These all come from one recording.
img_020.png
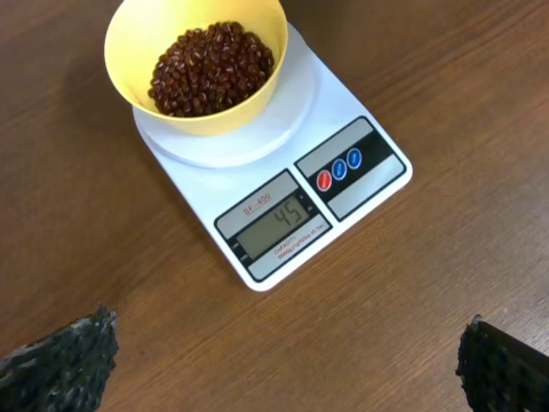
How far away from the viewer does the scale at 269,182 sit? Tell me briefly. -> 27.7 cm from the camera.
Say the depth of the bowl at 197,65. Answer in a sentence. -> The bowl at 197,65 sits about 27.7 cm away.
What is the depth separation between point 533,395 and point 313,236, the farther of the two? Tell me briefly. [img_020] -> 20.0 cm.
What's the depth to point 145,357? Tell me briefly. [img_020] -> About 26.8 cm.
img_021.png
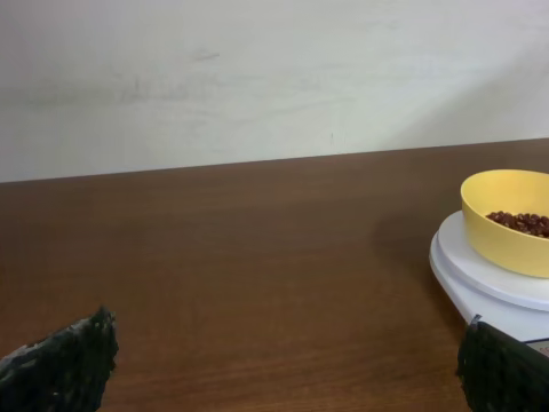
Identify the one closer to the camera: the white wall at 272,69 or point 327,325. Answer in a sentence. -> That's point 327,325.
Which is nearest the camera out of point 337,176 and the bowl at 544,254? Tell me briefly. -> The bowl at 544,254, it seems.
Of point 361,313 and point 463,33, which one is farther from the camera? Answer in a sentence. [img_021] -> I'd go with point 463,33.
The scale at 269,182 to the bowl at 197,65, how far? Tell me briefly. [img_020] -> About 10.1 cm.
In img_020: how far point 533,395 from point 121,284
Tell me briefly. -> approx 27.3 cm
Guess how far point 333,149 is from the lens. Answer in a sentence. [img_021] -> That's 62.9 cm.
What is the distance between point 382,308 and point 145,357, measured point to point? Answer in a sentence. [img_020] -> The distance is about 17.3 cm.
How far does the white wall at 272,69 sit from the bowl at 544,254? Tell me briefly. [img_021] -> approx 43.3 cm
